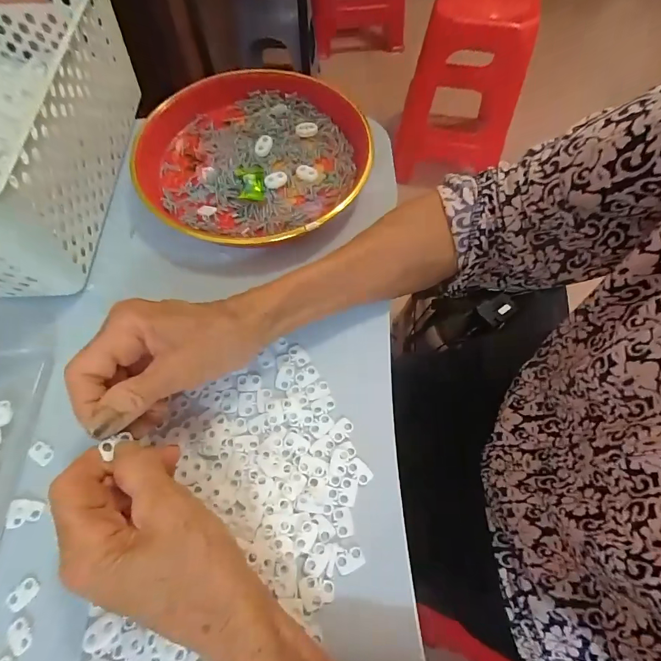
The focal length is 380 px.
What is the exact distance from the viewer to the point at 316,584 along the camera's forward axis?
8.90 inches

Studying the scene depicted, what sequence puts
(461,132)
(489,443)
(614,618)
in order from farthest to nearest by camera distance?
(461,132)
(489,443)
(614,618)

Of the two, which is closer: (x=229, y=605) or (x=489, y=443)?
(x=229, y=605)

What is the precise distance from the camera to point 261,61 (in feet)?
6.108

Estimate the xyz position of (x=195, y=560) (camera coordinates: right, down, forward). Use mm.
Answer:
(-62, 105, 168)

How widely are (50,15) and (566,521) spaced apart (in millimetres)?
648

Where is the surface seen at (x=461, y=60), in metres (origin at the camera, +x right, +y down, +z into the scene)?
(0.408, -0.839, 1.258)

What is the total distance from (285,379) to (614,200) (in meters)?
0.249

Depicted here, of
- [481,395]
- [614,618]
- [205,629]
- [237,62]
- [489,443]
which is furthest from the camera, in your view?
[237,62]

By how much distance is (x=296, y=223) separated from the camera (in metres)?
0.357

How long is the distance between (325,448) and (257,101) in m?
0.374

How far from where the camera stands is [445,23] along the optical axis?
1.095m

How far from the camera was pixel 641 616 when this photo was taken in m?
0.232

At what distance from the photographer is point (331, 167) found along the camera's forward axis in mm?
389

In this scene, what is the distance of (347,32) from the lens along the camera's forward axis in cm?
188.0

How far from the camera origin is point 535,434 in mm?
346

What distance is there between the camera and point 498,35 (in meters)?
1.069

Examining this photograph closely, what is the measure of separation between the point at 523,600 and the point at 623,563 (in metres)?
0.143

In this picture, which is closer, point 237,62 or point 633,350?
point 633,350

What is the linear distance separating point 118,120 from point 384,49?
2099mm

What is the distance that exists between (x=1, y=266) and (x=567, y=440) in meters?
0.453

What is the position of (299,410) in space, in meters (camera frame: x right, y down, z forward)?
(-0.023, 0.060, 0.280)

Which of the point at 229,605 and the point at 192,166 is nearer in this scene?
the point at 229,605
